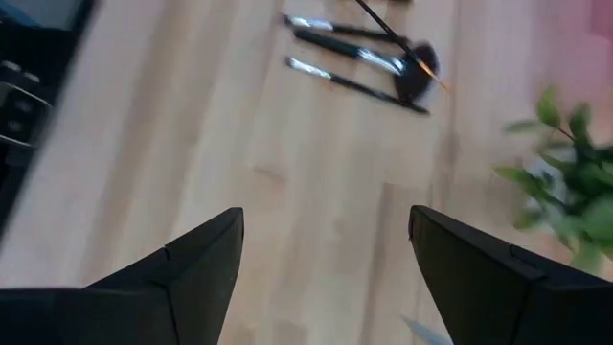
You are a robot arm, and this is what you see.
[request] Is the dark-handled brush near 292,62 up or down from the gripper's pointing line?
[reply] Up
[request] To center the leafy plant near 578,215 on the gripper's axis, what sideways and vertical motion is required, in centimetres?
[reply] Right 16.5 cm, down 4.1 cm
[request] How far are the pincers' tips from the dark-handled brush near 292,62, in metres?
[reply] 0.242 m
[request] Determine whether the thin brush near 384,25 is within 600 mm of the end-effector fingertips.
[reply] Yes
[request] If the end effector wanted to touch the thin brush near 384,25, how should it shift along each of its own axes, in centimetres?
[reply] Right 7.1 cm, up 8.3 cm, forward 25.8 cm
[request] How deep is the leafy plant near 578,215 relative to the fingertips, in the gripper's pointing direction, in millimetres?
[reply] 81 mm
